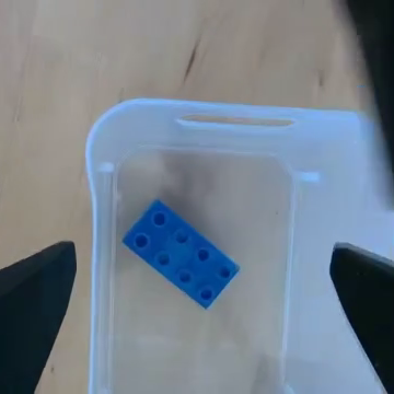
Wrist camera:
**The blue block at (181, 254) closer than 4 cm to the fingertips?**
no

